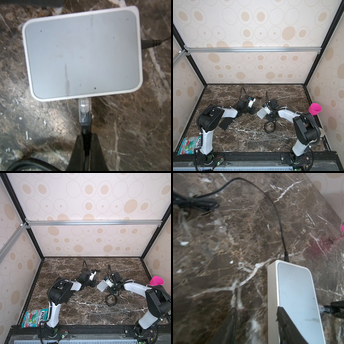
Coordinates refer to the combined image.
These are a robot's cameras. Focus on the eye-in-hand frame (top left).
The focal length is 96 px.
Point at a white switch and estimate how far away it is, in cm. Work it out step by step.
Location: (82, 54)
Opposite edges: (26, 62), (141, 48)
Size in the image = sqrt((141 - 26)**2 + (62 - 48)**2) = 116 px
Physical size ~ 11.1 cm
Depth = focal length * physical size / size in the image = 96 * 11.1 / 116 = 9.2 cm
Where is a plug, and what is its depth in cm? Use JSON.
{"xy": [84, 109], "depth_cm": 9.1}
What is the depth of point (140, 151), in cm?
11.5
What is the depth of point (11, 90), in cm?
11.1
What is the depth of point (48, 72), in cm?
9.5
